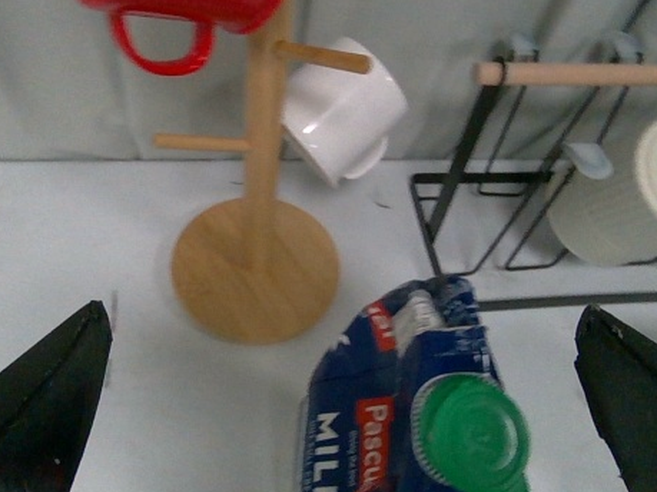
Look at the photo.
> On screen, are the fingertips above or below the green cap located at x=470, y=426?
above
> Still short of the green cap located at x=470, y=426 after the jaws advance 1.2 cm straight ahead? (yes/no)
yes
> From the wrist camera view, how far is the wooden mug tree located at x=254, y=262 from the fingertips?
about 31 cm
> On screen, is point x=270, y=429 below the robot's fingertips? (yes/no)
yes
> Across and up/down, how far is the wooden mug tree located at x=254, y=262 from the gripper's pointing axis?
left: 3 cm / down: 18 cm
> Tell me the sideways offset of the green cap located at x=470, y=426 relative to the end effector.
right: 4 cm
